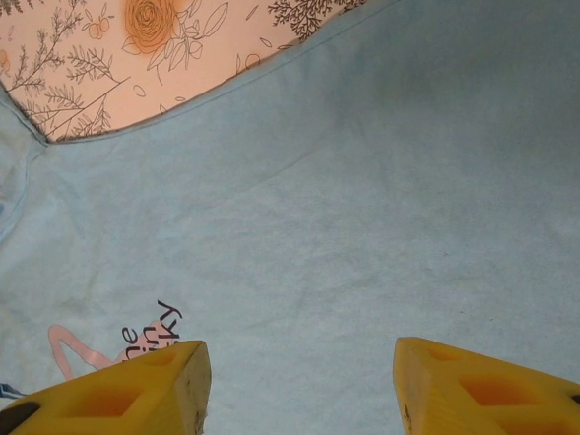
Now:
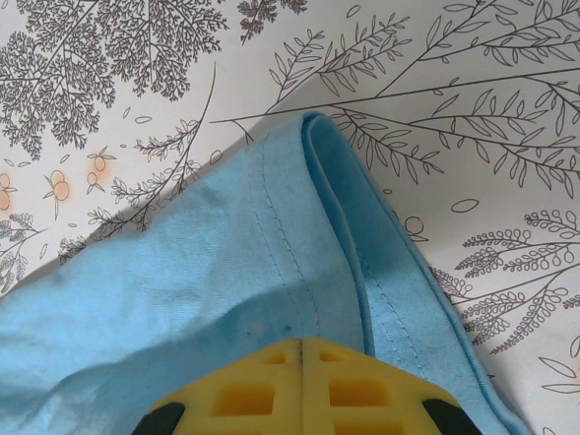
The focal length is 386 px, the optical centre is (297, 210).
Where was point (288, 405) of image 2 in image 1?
on the gripper
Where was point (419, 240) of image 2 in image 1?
out of view
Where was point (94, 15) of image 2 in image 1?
out of view
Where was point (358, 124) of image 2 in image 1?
out of view
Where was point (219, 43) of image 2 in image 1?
out of view
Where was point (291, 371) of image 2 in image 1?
on the gripper
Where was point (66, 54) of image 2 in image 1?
out of view
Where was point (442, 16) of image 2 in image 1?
out of view
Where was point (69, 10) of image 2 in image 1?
out of view
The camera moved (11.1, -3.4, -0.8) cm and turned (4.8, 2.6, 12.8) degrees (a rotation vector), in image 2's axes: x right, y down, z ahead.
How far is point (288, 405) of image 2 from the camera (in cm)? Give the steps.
Match in image 1: it moves with the camera, so can't triangulate
Depth: about 6.2 cm
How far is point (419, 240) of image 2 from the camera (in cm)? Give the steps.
Match in image 1: out of view, so can't triangulate
Depth: about 12.5 cm
